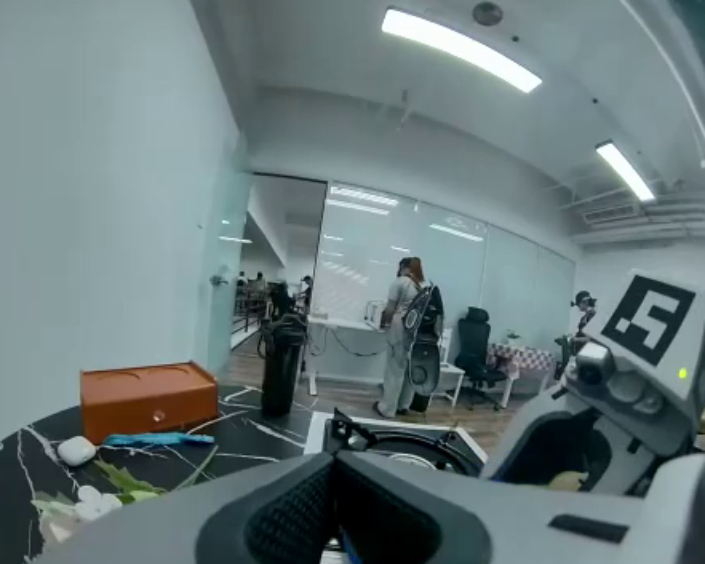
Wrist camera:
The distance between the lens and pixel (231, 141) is 2.00 metres.
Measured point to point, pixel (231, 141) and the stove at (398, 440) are 2.58 metres apart.
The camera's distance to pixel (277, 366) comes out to 0.45 metres.
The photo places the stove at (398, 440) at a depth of 0.28 metres.
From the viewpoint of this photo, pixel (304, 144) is 2.71 metres away.
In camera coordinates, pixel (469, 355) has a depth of 3.08 metres.
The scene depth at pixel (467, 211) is 3.14 metres.
